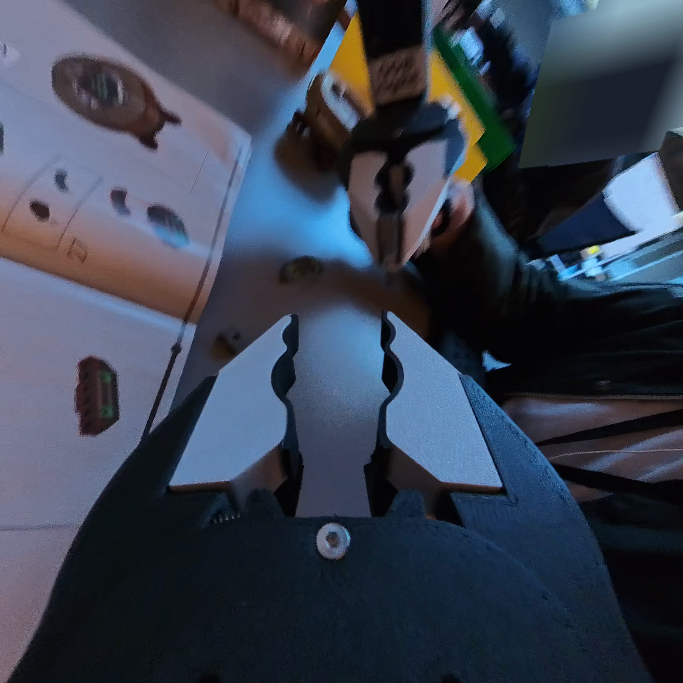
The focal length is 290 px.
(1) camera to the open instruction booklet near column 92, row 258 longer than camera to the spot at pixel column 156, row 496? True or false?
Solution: True.
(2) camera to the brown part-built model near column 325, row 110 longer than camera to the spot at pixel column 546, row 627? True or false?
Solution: True.
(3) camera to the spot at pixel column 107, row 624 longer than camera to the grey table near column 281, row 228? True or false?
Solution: False.
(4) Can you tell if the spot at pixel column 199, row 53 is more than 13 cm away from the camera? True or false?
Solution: True.
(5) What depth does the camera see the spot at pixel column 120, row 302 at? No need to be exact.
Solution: Close to 15 cm.
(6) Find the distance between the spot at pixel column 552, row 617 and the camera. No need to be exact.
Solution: Approximately 4 cm.
